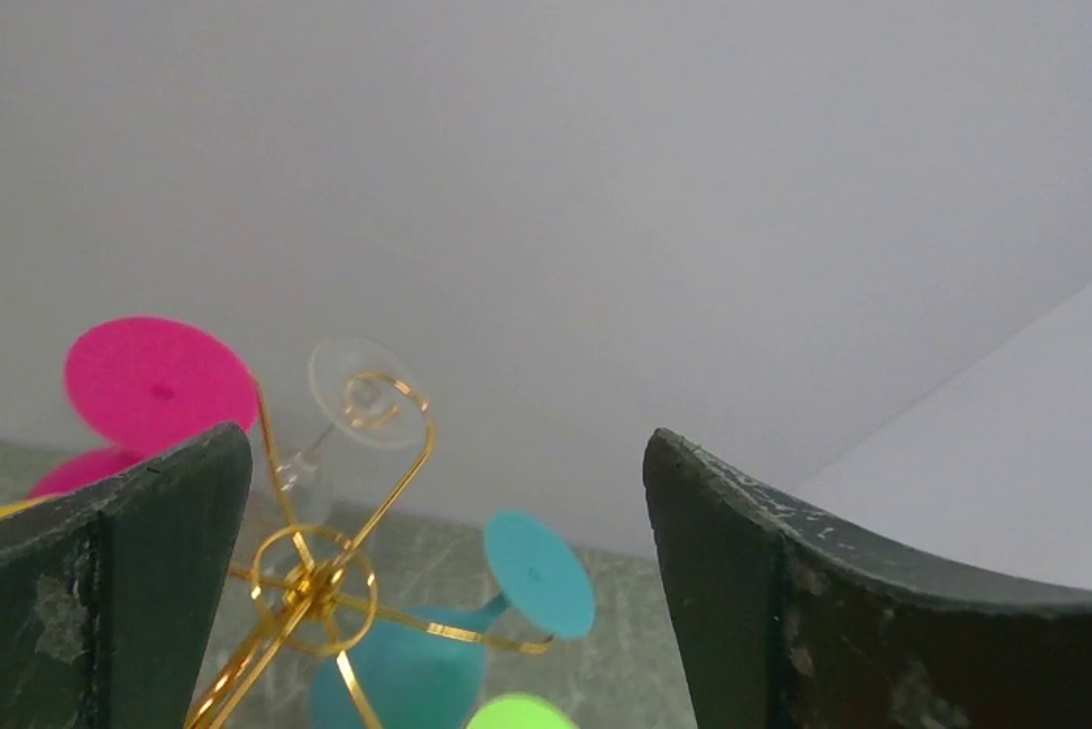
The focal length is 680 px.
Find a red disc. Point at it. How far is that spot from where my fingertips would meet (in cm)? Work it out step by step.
Where the fingertips would meet: pixel (444, 438), depth ≈ 14.9 cm
Red disc: pixel (159, 381), depth ≈ 27.7 cm
Forward = object depth - fingertip depth = 27.7 - 14.9 = 12.8 cm
Right of the fingertips ≈ -12.3 cm
Down from the fingertips ≈ -0.8 cm
Distance = sqrt(forward^2 + right^2 + down^2) = sqrt(12.8^2 + (-12.3)^2 + (-0.8)^2) = 17.8 cm
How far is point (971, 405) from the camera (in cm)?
76.6
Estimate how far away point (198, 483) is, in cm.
12.1
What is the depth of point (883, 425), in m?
0.837
